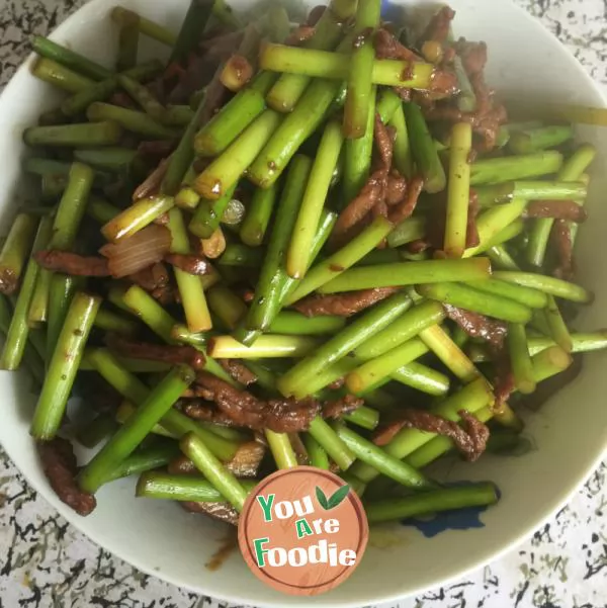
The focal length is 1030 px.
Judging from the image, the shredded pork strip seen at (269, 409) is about 5 cm long.
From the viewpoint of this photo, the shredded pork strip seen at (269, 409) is 33 cm away.
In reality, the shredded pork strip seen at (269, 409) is 1 cm wide.
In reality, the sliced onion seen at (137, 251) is 1 cm wide.
